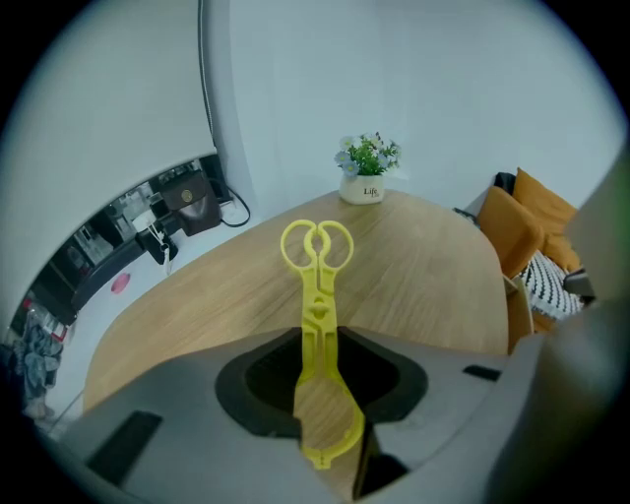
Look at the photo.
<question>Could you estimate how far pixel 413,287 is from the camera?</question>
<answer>188mm</answer>
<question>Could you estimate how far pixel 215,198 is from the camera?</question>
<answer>455mm</answer>
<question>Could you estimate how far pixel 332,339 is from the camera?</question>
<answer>101mm</answer>
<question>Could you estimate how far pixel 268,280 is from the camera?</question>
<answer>209mm</answer>
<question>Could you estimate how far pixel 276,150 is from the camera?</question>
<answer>401mm</answer>
